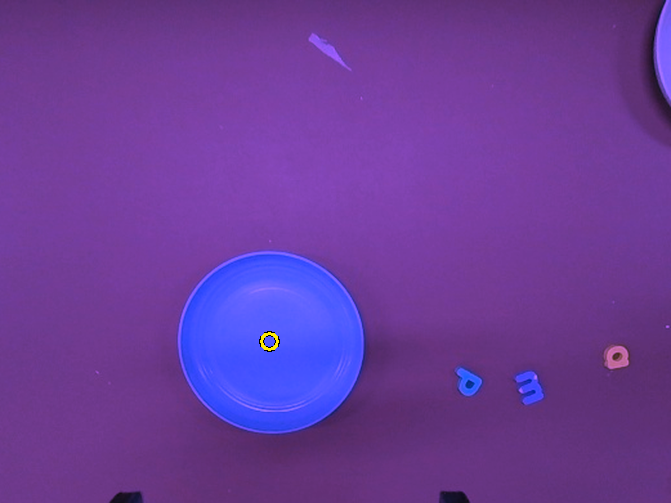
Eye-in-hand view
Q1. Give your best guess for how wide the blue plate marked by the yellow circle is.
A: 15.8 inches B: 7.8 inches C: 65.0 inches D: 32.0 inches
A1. B

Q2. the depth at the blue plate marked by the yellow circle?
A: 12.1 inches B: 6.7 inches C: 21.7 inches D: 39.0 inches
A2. C

